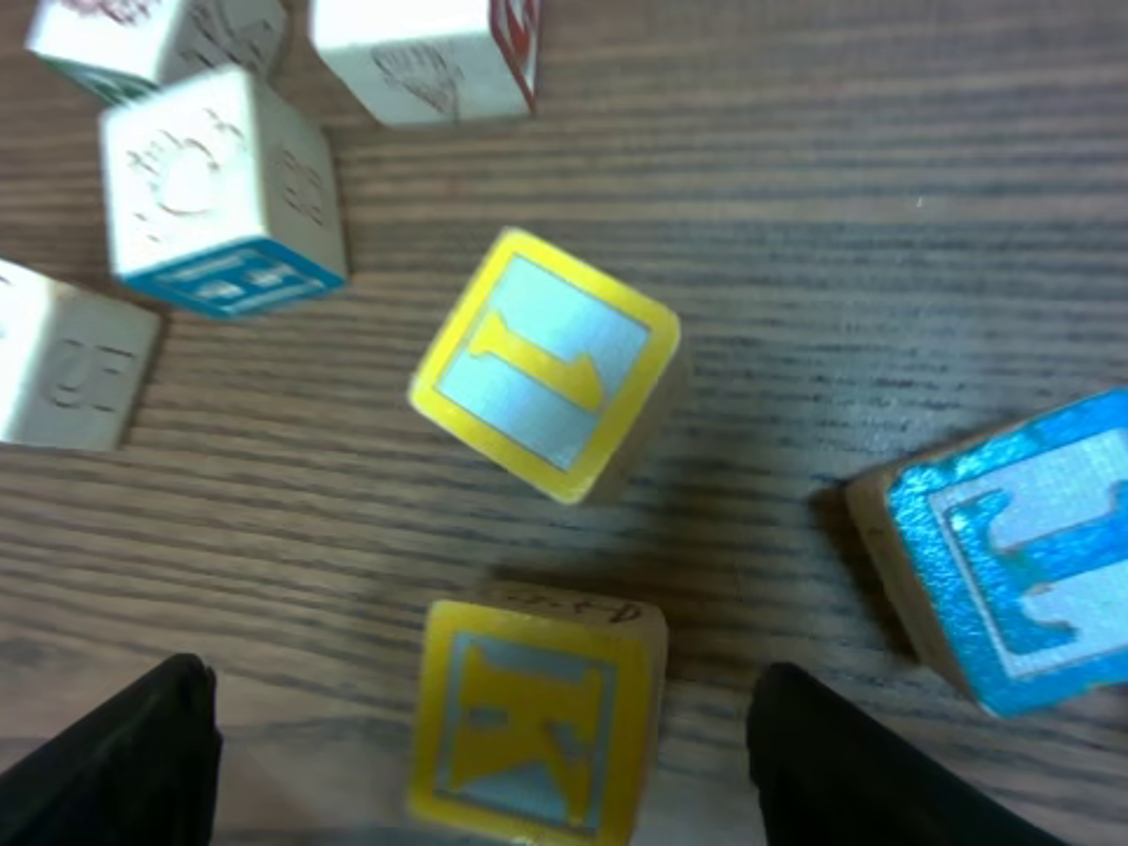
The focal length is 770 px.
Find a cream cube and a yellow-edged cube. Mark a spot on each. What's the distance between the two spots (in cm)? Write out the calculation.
Cream cube: at (431, 57), depth ≈ 12.4 cm
Yellow-edged cube: at (551, 377), depth ≈ 10.5 cm
Gap across the image ≈ 5.6 cm
Depth gap = 12.4 - 10.5 = 1.9 cm
Straight-line distance = √(gap across the image² + depth gap²) = √(5.6² + 1.9²) = 5.9 cm
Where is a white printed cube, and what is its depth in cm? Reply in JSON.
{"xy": [24, 351], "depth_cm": 13.4}
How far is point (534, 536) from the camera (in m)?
0.135
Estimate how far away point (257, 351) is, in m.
0.155
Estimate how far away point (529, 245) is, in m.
0.108
